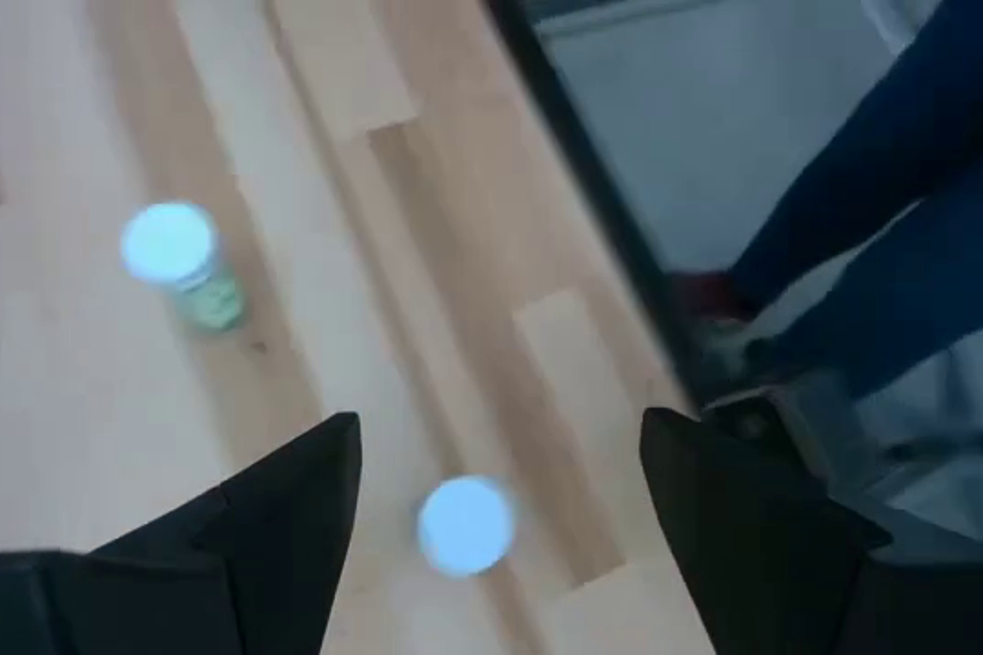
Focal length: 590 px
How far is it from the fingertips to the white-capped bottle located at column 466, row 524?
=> Approximately 66 millimetres.
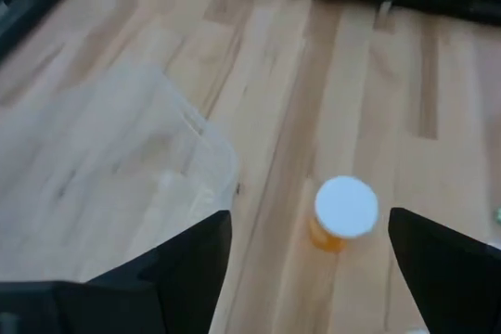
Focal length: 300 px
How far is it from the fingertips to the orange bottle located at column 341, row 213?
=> Approximately 107 millimetres.
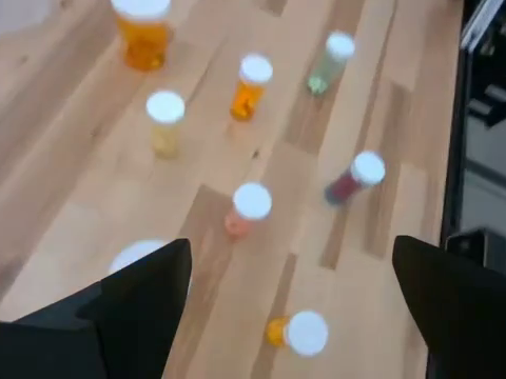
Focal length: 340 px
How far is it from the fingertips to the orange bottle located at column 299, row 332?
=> Approximately 120 millimetres.
